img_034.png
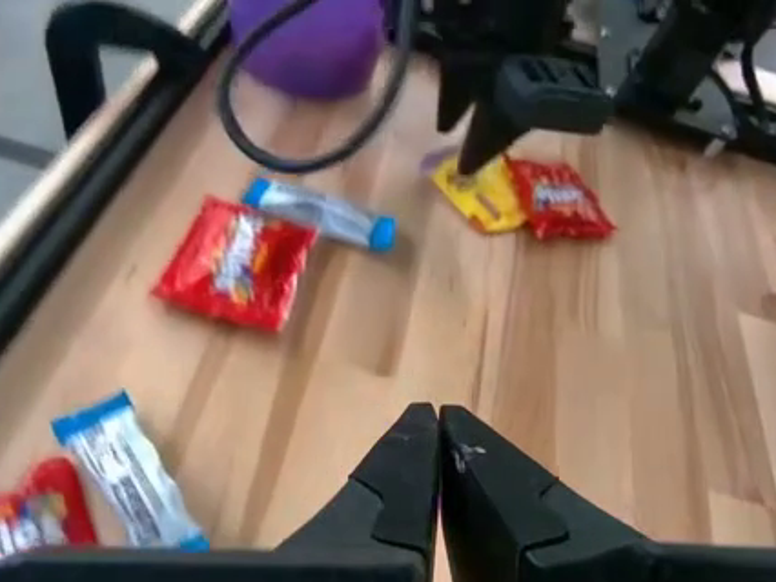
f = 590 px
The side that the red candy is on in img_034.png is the left.
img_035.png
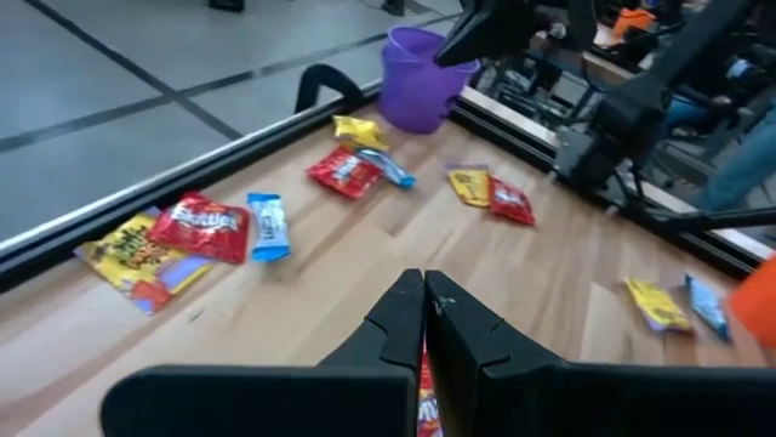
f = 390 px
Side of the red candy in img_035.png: left.
